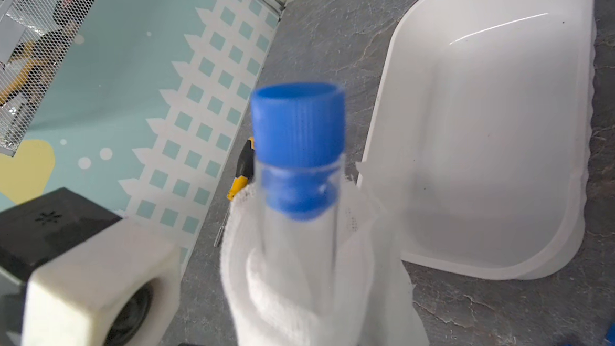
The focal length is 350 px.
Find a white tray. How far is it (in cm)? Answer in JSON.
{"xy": [475, 156], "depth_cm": 32.0}
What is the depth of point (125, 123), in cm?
66.5
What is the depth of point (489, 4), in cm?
33.3
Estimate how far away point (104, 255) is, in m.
0.09
